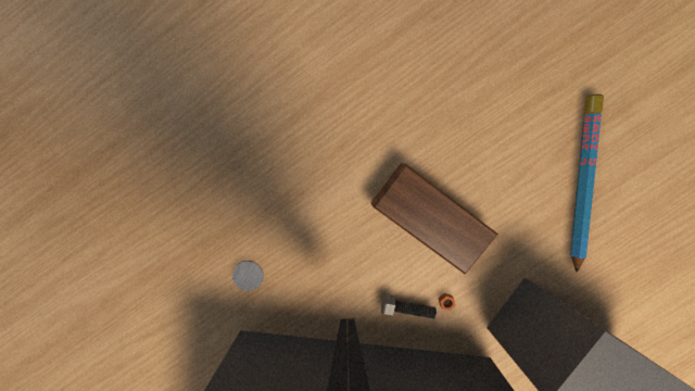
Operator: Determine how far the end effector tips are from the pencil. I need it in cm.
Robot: 17.5
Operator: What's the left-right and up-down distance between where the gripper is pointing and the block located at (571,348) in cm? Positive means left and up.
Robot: -11.4, -0.7
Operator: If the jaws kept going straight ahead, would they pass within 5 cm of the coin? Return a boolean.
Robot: False
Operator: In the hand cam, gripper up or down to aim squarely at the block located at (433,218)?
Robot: up
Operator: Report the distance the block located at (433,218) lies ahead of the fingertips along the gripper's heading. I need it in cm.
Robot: 3.4
